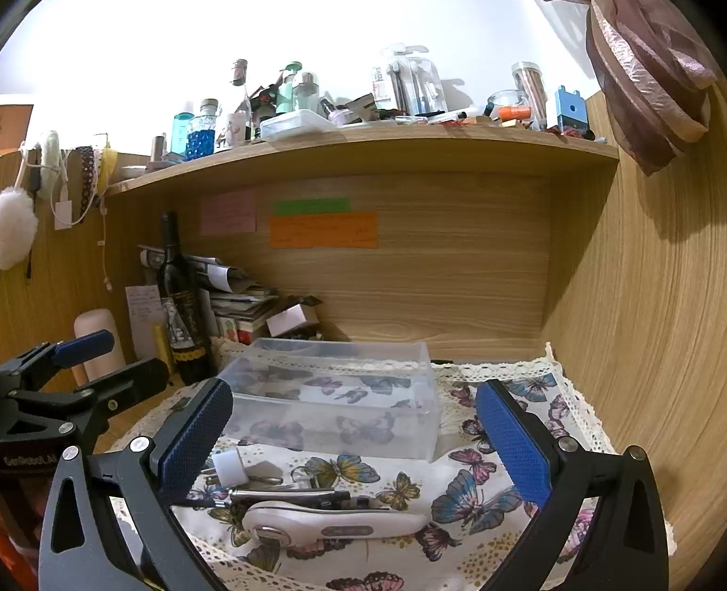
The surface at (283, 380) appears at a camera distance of 44.2 cm.
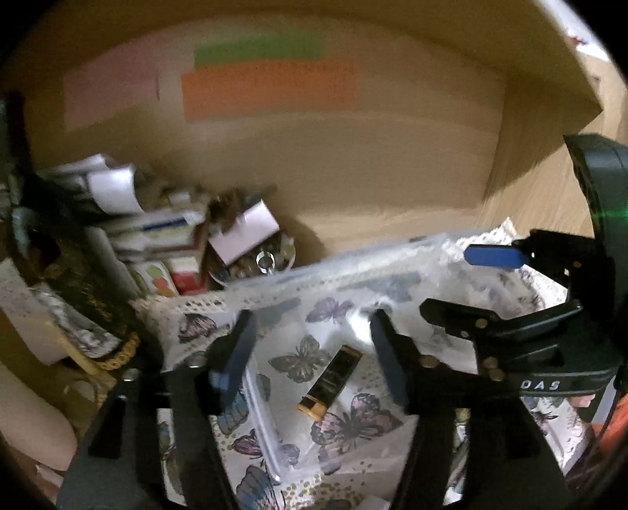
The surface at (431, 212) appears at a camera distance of 39.7 cm.
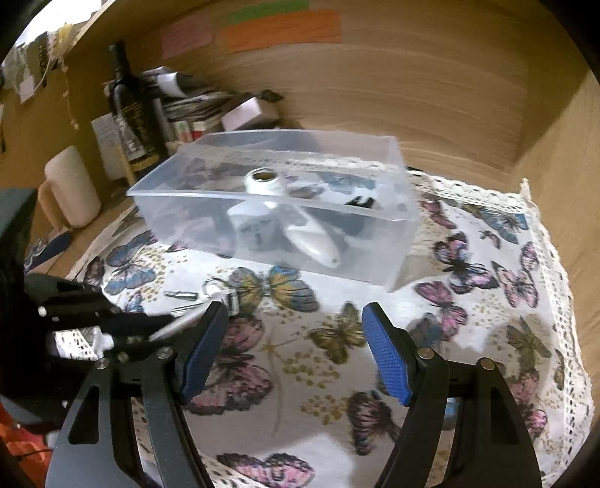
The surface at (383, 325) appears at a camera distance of 9.2 cm.
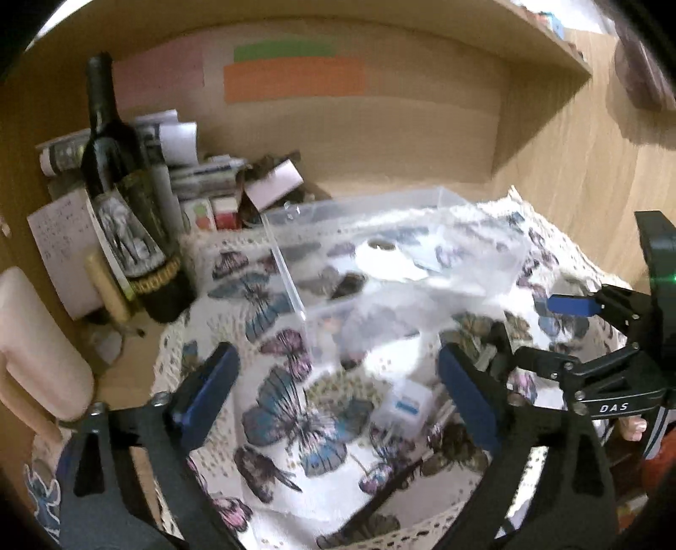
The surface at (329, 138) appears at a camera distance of 36.4 cm.
